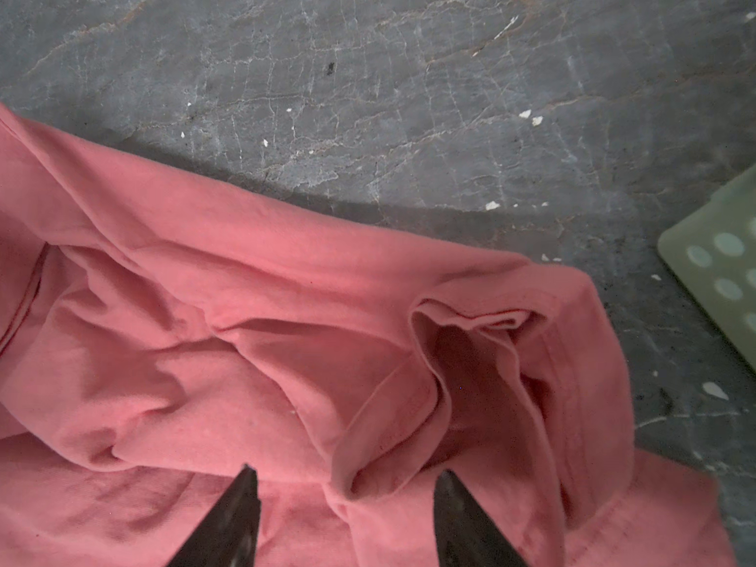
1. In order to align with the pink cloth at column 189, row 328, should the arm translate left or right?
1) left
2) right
1
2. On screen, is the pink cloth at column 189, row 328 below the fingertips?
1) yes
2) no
2
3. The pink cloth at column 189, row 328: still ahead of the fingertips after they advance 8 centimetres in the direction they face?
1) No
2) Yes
2
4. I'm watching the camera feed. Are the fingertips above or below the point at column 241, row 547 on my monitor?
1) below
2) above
2
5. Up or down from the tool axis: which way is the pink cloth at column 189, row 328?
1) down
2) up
1
